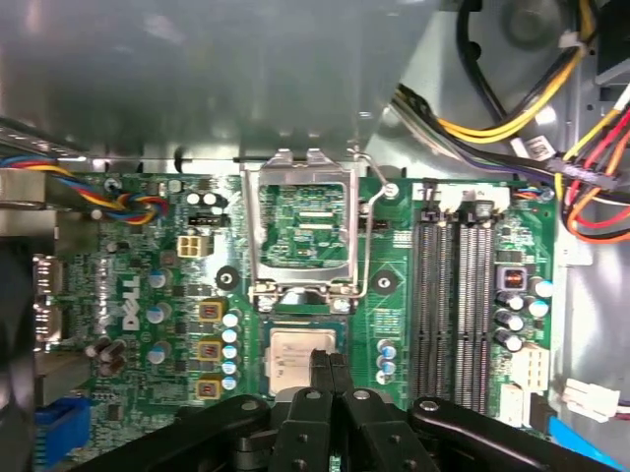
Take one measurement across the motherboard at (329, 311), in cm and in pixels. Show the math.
Actual span ~ 22.9 cm
Edge pixels: (59, 318), (549, 307)
Span in the image = sqrt((549 - 59)**2 + (318 - 307)**2) = 490 px
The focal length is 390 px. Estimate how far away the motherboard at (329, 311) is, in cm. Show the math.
Depth = focal length * actual span / span in the image = 390 * 22.9 / 490 = 18.2 cm
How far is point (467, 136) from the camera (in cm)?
16.0
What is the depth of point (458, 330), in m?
0.179
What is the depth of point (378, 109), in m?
0.111
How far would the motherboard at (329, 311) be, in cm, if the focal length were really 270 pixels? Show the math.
Depth = focal length * actual span / span in the image = 270 * 22.9 / 490 = 12.6 cm
